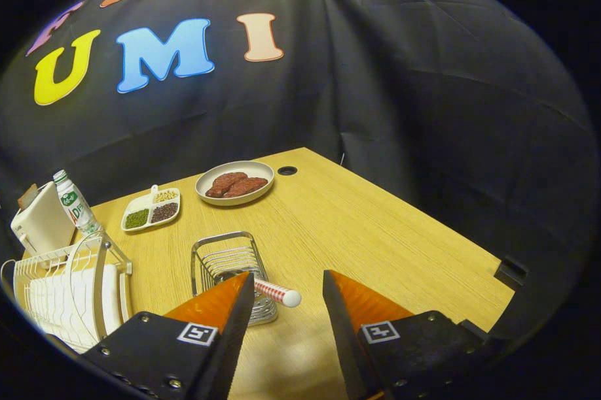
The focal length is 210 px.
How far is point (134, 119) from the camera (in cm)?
53.3
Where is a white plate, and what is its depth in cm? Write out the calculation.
Position in the image: (257, 170)
Edges: (196, 191), (274, 175)
Apparent size = √((274 − 196)² + (191 − 175)²) = 80 px
Real size ≈ 20.2 cm
Depth = focal length × real size / apparent size = 210 × 20.2 / 80 = 53.0 cm
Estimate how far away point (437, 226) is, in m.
0.309
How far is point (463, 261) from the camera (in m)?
0.225
